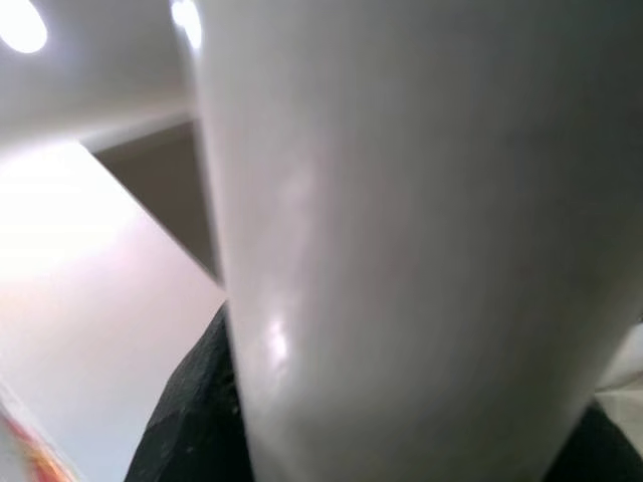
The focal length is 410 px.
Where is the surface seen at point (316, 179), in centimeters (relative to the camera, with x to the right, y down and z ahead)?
(-0.1, -0.8, 5.2)

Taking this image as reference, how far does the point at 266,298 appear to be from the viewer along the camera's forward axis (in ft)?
0.189

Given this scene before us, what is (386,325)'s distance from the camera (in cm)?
4.9

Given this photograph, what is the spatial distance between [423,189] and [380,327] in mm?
17

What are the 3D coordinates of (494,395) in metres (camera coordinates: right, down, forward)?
(0.022, 0.020, 0.053)

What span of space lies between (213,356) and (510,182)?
0.050 meters

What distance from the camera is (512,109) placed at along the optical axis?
1.69 inches

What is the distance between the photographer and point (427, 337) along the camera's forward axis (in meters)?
0.050

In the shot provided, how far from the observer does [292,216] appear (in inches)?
2.17

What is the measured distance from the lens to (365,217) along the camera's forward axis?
0.161 feet

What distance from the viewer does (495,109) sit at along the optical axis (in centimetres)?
4.3

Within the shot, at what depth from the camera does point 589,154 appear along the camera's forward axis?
4.4cm

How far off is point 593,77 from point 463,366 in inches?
1.39

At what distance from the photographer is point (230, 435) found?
0.064m

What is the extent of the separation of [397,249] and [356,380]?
1.9 centimetres

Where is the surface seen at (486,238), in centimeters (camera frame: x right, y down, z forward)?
(1.8, 0.0, 4.5)

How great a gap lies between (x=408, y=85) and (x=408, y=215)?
1.5 centimetres
